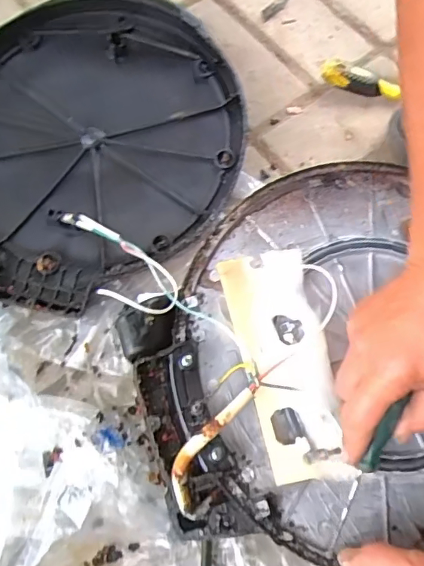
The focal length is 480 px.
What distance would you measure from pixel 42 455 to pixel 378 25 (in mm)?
580

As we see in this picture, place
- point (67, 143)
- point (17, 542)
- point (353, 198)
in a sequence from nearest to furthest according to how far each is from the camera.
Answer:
point (17, 542) < point (353, 198) < point (67, 143)

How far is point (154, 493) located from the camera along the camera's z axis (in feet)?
1.325

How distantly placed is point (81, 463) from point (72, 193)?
0.251 metres

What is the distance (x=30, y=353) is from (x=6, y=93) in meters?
0.279

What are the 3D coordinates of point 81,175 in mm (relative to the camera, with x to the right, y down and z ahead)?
(-134, -111, 476)

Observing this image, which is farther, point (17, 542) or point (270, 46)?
point (270, 46)

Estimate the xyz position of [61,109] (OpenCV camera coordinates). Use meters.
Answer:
(-0.160, -0.185, 0.492)

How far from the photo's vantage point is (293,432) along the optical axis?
0.369 m

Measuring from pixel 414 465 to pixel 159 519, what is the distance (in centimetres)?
20.0

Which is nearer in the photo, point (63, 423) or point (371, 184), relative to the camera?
point (63, 423)

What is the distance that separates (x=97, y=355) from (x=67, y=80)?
0.294 metres

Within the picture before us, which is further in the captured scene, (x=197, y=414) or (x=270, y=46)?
(x=270, y=46)

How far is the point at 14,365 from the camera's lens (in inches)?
17.03

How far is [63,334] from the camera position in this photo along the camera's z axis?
440 millimetres

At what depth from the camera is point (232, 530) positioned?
360mm

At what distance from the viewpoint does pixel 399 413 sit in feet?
1.045

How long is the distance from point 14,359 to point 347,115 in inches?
16.78

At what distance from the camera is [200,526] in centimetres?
36.0

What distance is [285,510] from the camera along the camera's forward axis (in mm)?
360

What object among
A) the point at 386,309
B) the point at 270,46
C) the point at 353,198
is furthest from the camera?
the point at 270,46

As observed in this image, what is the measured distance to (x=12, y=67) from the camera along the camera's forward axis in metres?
0.491

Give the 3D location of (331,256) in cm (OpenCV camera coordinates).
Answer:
(10.1, -2.3, 41.3)
